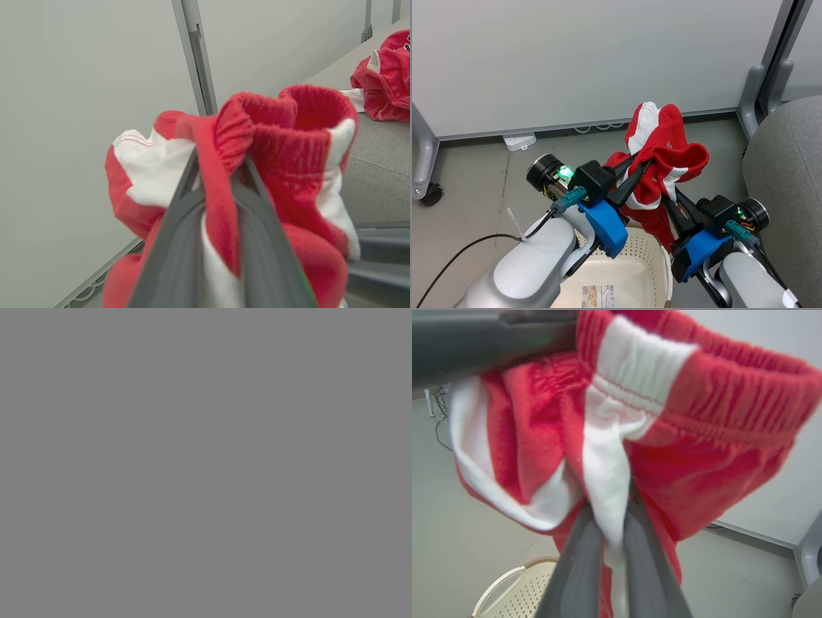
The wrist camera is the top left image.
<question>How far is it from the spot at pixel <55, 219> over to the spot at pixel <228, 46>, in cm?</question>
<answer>58.5 cm</answer>
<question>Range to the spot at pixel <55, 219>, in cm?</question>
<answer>61.1 cm</answer>
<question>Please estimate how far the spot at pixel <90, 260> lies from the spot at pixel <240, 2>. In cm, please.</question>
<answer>74.0 cm</answer>
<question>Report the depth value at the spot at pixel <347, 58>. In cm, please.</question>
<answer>71.3 cm</answer>
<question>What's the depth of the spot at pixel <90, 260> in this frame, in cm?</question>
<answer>69.5 cm</answer>
